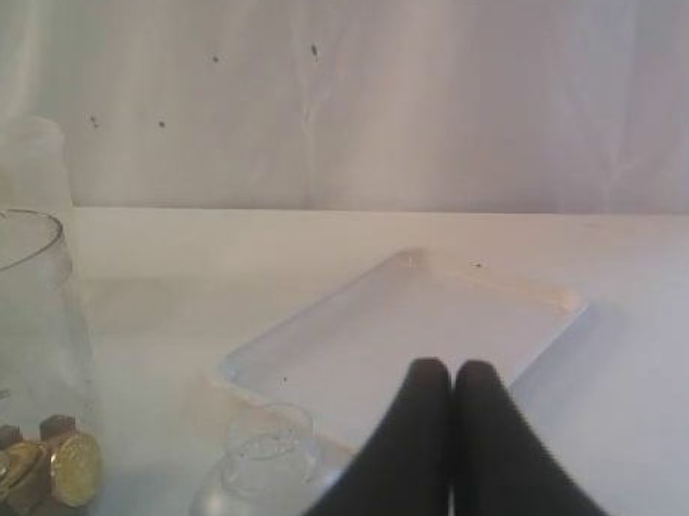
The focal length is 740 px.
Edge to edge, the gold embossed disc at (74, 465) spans 2.6 centimetres.
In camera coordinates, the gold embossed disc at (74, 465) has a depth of 35.8 centimetres.
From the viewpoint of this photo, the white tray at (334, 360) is 50.9 centimetres away.
